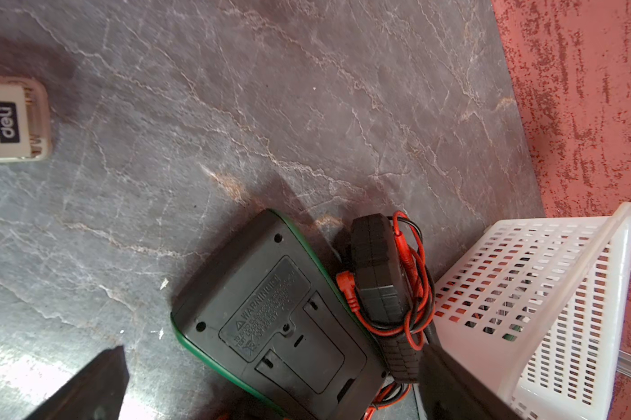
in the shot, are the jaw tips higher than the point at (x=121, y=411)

yes

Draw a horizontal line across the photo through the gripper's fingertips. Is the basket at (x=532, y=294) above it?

yes

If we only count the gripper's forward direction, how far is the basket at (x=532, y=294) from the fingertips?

around 11.9 cm

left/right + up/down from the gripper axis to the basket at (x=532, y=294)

right 21.1 cm and down 9.2 cm

